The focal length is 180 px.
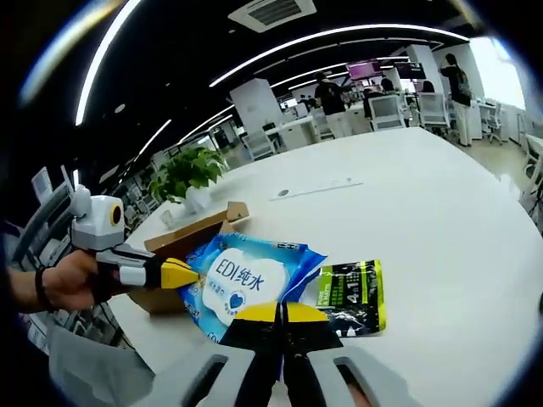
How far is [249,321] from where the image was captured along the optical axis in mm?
81

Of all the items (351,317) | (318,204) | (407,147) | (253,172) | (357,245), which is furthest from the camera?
(253,172)

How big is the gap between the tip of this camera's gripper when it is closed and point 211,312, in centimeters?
8.5

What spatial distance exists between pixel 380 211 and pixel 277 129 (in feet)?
10.89

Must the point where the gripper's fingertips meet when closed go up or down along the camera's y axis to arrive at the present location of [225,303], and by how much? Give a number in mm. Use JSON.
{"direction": "down", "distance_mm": 19}

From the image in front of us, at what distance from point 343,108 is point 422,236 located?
2.75m

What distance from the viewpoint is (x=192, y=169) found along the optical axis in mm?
687

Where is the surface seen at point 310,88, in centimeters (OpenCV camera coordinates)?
(105.0, -451.2, 501.0)

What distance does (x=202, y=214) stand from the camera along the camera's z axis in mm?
747

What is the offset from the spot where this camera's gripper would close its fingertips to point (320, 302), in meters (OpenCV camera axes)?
(0.045, 0.063, 0.100)

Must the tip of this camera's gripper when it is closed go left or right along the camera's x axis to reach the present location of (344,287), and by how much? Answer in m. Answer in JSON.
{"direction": "right", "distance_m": 0.081}

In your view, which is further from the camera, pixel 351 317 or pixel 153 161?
pixel 153 161

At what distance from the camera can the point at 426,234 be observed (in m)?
0.23

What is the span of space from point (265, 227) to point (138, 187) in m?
6.54

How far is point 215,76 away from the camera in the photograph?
3.21 meters

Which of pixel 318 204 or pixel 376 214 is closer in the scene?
pixel 376 214

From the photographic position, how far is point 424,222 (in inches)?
9.93

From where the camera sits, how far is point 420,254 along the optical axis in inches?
8.31

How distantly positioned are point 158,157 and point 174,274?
680.8cm

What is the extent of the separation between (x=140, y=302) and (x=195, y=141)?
21.178 feet

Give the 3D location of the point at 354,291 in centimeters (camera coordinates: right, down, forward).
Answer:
(10.3, 10.1, 21.9)

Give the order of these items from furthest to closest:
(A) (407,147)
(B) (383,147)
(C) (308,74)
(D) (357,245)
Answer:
(C) (308,74) > (B) (383,147) > (A) (407,147) > (D) (357,245)

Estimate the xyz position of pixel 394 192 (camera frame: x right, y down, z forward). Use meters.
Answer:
(0.270, -0.061, 0.360)

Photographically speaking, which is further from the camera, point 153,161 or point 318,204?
point 153,161

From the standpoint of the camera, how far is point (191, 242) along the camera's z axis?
1.284 ft

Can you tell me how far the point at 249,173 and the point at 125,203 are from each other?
19.621 feet

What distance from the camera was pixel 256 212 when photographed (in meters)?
0.54
